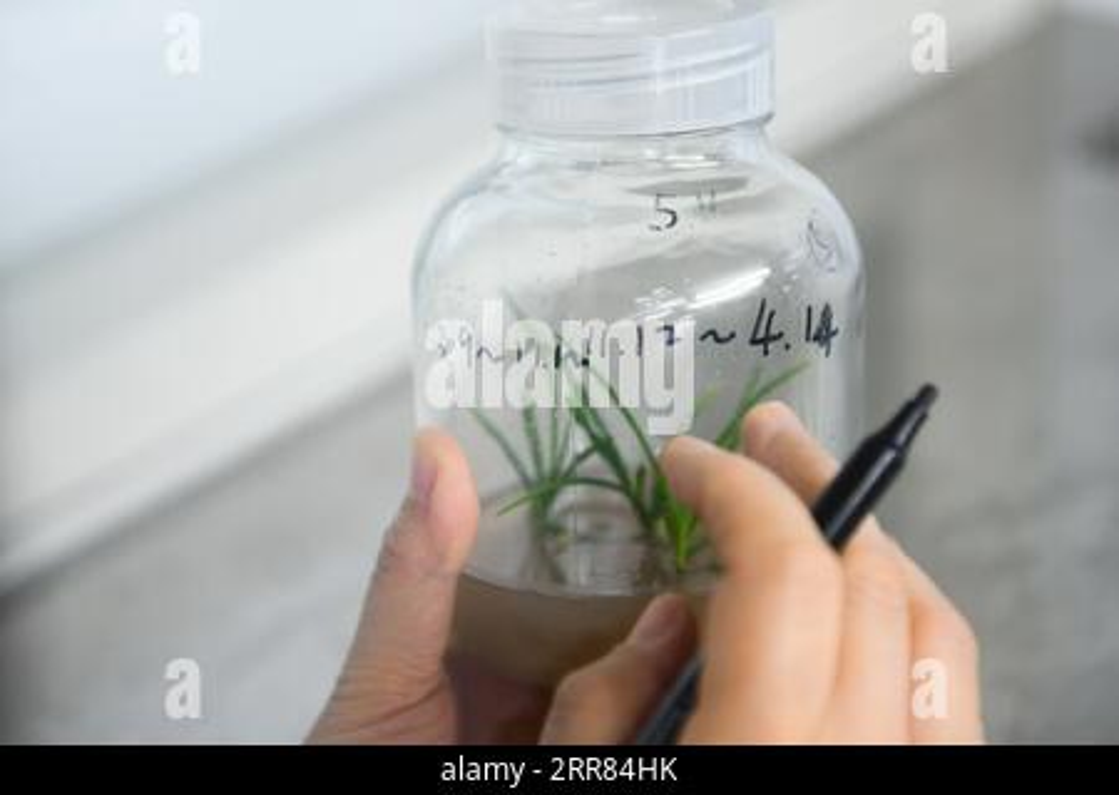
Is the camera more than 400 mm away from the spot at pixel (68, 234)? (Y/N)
Y
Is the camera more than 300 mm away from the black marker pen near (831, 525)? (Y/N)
Y
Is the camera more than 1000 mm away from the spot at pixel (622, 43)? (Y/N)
N
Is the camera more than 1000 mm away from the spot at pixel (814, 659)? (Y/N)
N
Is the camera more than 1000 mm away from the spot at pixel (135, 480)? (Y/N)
N
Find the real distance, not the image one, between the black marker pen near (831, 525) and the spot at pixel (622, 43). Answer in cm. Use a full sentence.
Measured point to point, the black marker pen near (831, 525) and the spot at pixel (622, 43) are 13.4 cm apart.
